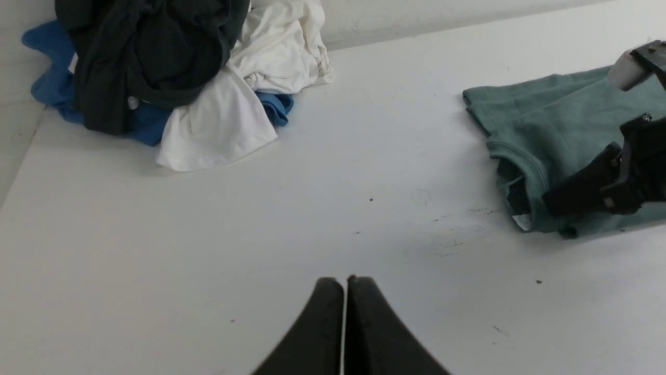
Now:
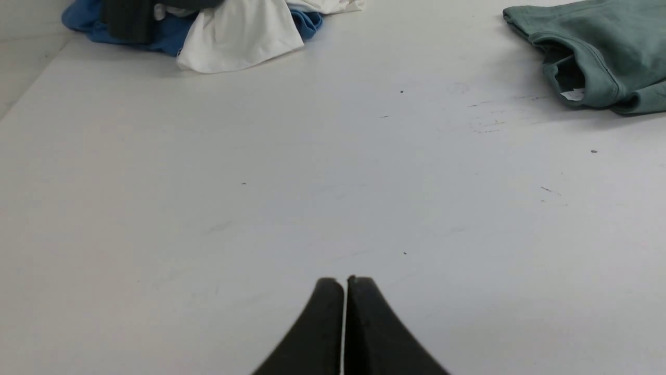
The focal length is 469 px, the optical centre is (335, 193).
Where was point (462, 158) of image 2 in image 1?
[425, 288]
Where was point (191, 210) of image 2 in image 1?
[185, 355]
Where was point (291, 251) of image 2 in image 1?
out of view
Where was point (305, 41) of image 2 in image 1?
[278, 131]
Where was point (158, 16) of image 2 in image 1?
[132, 106]
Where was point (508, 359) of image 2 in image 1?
out of view
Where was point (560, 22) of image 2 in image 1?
[514, 125]
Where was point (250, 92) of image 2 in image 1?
[229, 198]
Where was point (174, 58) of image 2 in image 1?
[152, 153]
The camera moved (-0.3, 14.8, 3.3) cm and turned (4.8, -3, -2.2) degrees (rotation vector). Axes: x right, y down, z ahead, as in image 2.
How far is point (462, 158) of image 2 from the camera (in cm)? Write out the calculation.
In image 1: (425, 288)
Lens distortion: small
Without the rotation = (425, 288) rotated by (-4.8, 3, 2.2) degrees = (448, 335)
Shift in y = 335 - 158 = 177 px
Pixels from centre = 335 - 193 = 142 px
Depth = (focal length · move down - pixels from centre · move ahead) / shift = (469 · 14.8 - 142 · 3.3) / 177 = (6941.2 - 468.6) / 177 = 6472.6 / 177 = 36.6 cm
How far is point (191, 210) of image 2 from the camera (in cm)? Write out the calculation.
In image 1: (185, 355)
Lens distortion: small
Without the rotation = (185, 355) rotated by (-4.8, 3, 2.2) degrees = (200, 392)
Shift in y = 392 - 210 = 182 px
Pixels from centre = 392 - 193 = 199 px
Depth = (focal length · move down - pixels from centre · move ahead) / shift = (469 · 14.8 - 199 · 3.3) / 182 = (6941.2 - 656.7) / 182 = 6284.5 / 182 = 34.5 cm
